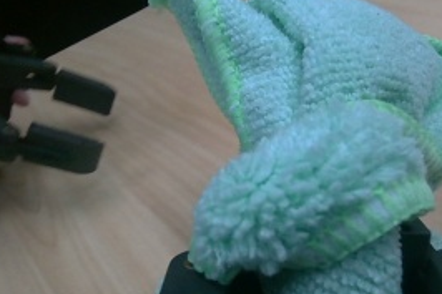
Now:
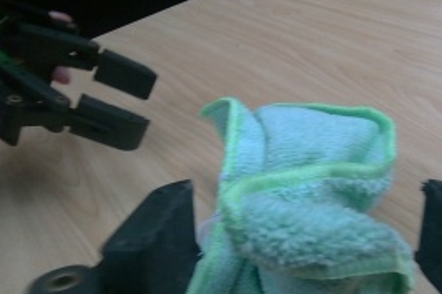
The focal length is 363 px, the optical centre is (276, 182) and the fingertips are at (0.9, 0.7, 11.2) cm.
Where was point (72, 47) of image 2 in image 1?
[28, 69]
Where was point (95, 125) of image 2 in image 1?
[48, 152]
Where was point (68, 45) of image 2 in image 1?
[24, 68]
